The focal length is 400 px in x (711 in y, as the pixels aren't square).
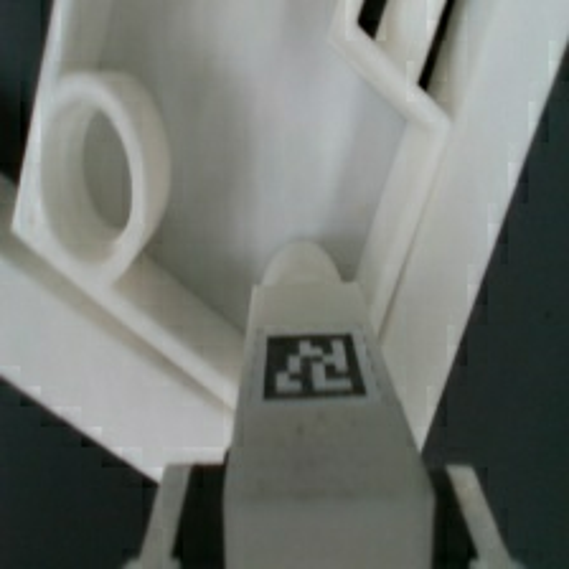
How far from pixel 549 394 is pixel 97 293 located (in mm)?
163

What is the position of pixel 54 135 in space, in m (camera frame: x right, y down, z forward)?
(-0.066, -0.023, 0.113)

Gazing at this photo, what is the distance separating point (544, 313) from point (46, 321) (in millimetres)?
169

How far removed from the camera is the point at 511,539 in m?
0.17

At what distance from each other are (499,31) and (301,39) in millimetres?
58

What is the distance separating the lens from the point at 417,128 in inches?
4.91

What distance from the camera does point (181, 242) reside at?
0.14 m

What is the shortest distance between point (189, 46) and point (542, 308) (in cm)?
13.7

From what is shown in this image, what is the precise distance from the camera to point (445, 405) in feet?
0.51

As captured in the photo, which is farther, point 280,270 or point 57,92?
point 280,270

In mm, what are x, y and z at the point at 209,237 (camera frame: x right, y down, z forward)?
(-28, -8, 141)

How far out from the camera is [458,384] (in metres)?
0.15

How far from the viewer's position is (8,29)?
0.426ft

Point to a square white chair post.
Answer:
(313, 433)

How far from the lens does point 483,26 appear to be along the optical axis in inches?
4.30

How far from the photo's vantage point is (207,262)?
0.468ft

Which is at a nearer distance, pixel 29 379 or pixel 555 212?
pixel 29 379
